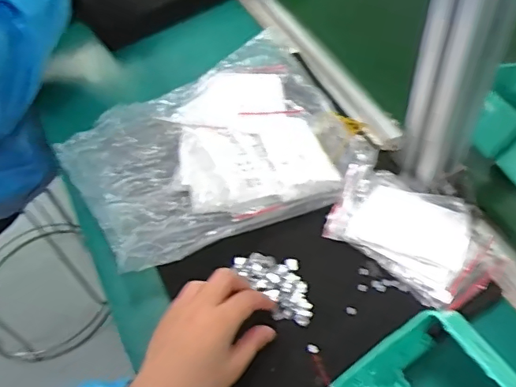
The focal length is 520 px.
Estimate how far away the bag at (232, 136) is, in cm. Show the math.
Edge pixels: (97, 222), (330, 104)
Real span ≈ 26.2 cm
Span in the image = √((330 − 97)² + (222 − 104)²) = 261 px
Distance from the camera = focal length × real span / span in the image = 520 × 26.2 / 261 = 52.2 cm
